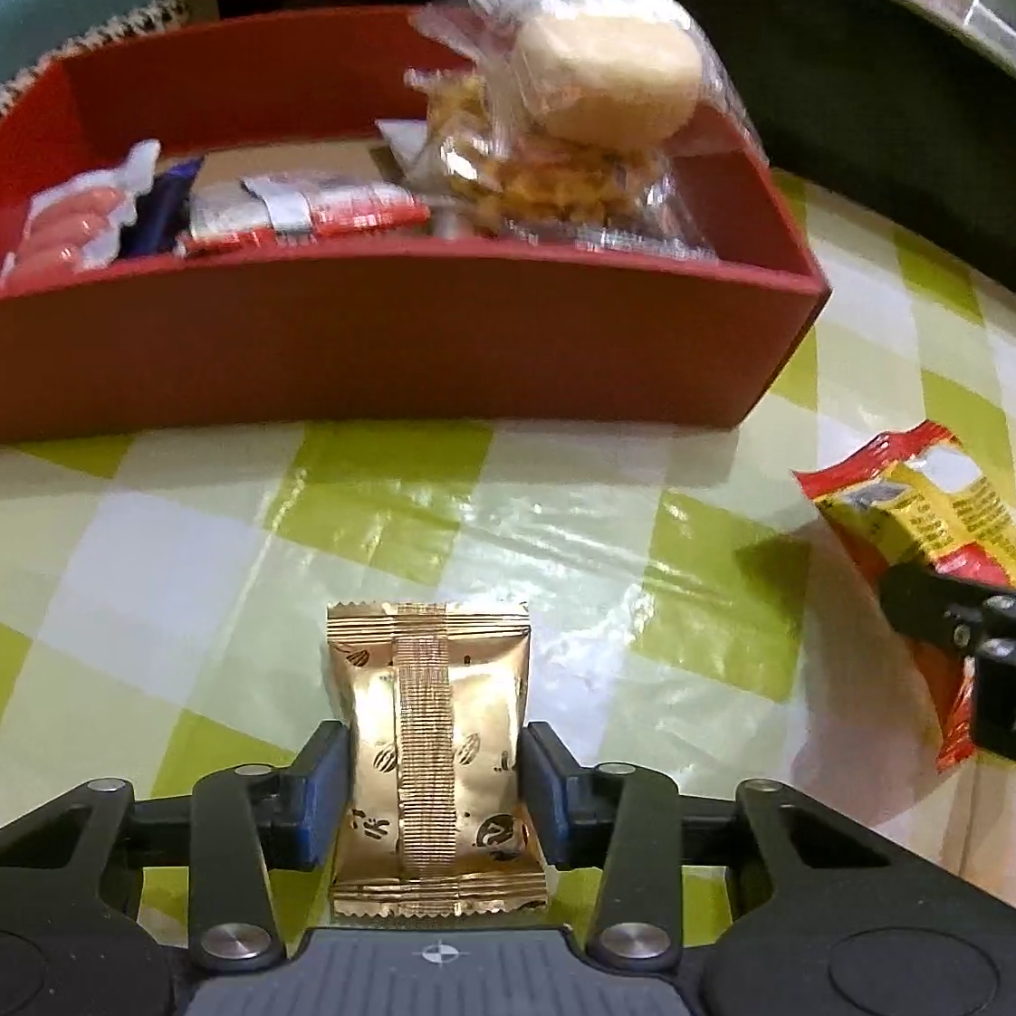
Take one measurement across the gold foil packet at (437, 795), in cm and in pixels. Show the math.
Actual span ≈ 7.1 cm
Opposite edges: (434, 604), (439, 915)
Apparent span = √((439 - 434)² + (915 - 604)²) = 311 px
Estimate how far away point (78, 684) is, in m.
0.17
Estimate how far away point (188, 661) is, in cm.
17.6
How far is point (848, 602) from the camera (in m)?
0.19
